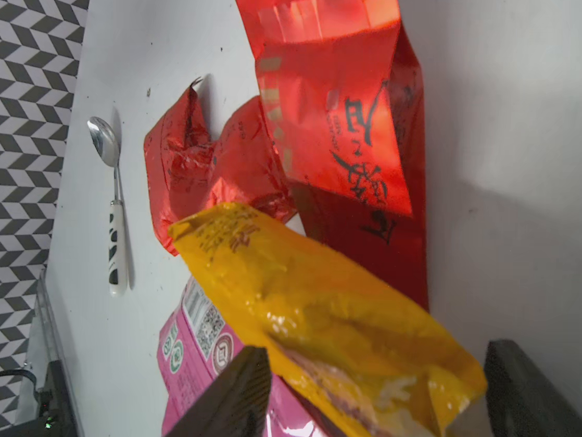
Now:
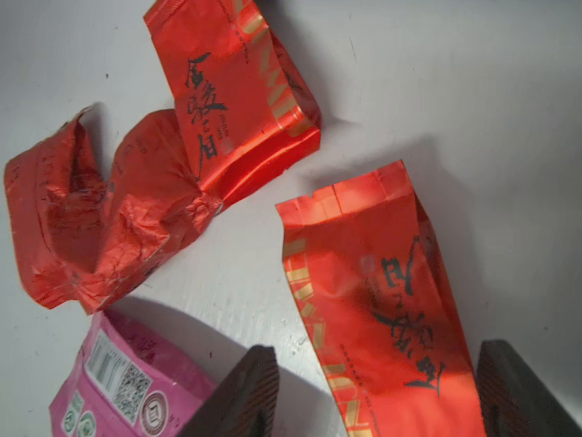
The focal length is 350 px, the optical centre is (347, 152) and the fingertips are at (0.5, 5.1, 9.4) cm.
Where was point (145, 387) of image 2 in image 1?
[219, 328]
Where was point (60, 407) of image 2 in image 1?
[165, 333]
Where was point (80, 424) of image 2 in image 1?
[174, 350]
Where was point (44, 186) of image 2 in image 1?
[166, 138]
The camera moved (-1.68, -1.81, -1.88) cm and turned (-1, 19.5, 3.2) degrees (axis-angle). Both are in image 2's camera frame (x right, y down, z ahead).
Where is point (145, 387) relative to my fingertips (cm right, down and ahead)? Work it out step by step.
Match in image 1: (219, 328)
Lens distortion: small
Without the rotation = (219, 328) rotated by (1, -19.5, -3.2) degrees = (73, 368)
Shift in x = 73 − 145 = -72 px
Pixels from centre = 73 − 347 = -274 px
Depth = (focal length × move right − pixels from centre × move ahead) / shift = (350 × (-1.68) − (-274) × (-1.88)) / (-72) = (-588 − 515.12) / (-72) = -1103.12 / (-72) = 15.3 cm
Right of the camera ≈ -8.9 cm
Down from the camera ≈ 9.6 cm
Offset = (right, down, depth) − fingertips = (-8.9, 9.6, 15.3) − (0.5, 5.1, 9.4) = (-9.4, 4.5, 5.9) cm
Would closing now pinch that exact spot? no
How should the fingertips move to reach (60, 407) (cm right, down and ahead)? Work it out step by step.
Match in image 1: (165, 333)
Lens distortion: small
Without the rotation = (165, 333) rotated by (1, -19.5, -3.2) degrees = (-9, 393)
Shift in x = -9 − 60 = -69 px
Pixels from centre = -9 − 347 = -356 px
Depth = (focal length × move right − pixels from centre × move ahead) / shift = (350 × (-1.68) − (-356) × (-1.88)) / (-69) = (-588 − 669.28) / (-69) = -1257.28 / (-69) = 18.2 cm
Right of the camera ≈ -15.0 cm
Down from the camera ≈ 12.3 cm
Offset = (right, down, depth) − fingertips = (-15.0, 12.3, 18.2) − (0.5, 5.1, 9.4) = (-15.5, 7.2, 8.8) cm
Would closing now pinch that exact spot? no
